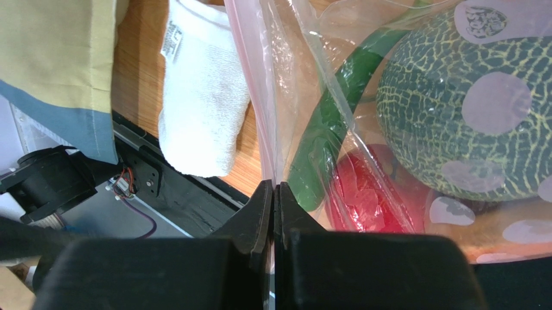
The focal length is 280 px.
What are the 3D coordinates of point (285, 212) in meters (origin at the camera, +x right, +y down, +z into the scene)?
(0.004, 0.020, 0.096)

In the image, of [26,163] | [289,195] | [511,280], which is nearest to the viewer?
[289,195]

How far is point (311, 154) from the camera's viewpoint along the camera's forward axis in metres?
0.204

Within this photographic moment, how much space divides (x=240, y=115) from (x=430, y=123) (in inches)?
7.23

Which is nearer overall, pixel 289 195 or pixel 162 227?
pixel 289 195

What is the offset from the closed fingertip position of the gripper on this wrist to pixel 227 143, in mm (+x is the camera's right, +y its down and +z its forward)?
(-49, -29, 154)

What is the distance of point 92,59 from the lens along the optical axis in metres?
0.297

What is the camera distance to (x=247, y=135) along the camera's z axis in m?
0.342

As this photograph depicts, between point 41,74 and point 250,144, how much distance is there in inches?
9.21

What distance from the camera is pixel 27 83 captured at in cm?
29.5

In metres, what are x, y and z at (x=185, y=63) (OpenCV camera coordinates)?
(-0.077, -0.080, 0.245)

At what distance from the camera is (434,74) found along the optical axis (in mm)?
149

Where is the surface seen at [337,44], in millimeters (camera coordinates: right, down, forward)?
(50, -84, 213)

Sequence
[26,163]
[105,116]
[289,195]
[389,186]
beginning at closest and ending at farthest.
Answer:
[289,195], [389,186], [105,116], [26,163]

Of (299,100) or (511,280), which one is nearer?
(299,100)

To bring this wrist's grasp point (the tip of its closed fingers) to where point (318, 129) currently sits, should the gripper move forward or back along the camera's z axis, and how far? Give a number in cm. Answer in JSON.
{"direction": "forward", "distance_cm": 5.3}

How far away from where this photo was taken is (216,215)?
43.8cm

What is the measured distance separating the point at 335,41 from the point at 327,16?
0.030 metres

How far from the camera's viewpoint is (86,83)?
311 mm

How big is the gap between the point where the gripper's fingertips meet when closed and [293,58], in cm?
10.5

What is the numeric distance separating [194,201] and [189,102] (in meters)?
0.224

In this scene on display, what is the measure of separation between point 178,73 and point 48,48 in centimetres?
13.9

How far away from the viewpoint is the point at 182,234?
50.5 centimetres

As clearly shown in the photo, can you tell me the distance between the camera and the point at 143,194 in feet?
1.643

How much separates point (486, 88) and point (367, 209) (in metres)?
0.105

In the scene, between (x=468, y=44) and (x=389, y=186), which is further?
(x=389, y=186)

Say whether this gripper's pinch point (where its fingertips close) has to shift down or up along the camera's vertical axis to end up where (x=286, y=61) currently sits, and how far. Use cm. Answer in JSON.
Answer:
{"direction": "up", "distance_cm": 8.4}
